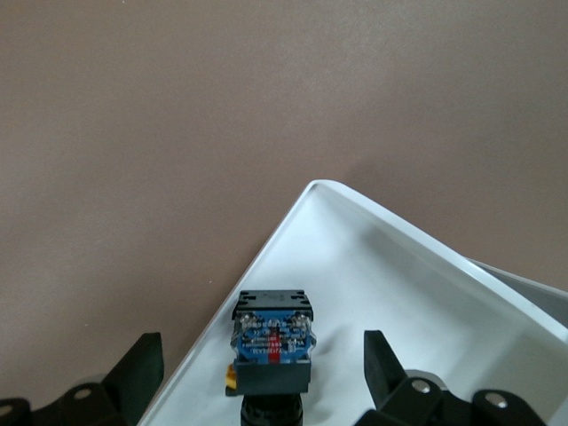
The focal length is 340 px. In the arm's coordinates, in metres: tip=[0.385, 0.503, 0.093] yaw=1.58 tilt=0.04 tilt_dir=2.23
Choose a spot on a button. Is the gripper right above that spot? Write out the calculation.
Button: at (272, 342)
Spot straight below the gripper: (263, 339)
Gap right in the image ≈ 0.005 m
Gap up in the image ≈ 0.008 m
Image right, in the arm's axes = (cos(yaw), sin(yaw)) = (cos(1.58), sin(1.58)) = (-0.009, 1.000)
Image up, in the arm's axes = (-sin(yaw), cos(yaw)) = (-1.000, -0.009)
Move = gap right × image right + gap up × image up = 0.005 × (-0.009, 1.000) + 0.008 × (-1.000, -0.009) = (-0.008, 0.005) m
Target = tip + move = (0.385, 0.503) + (-0.008, 0.005) = (0.377, 0.508) m
Length of the move = √((-0.008)² + 0.005²) = 0.009 m
Lined up (within 0.02 m)? 0.009 < 0.02, so yes
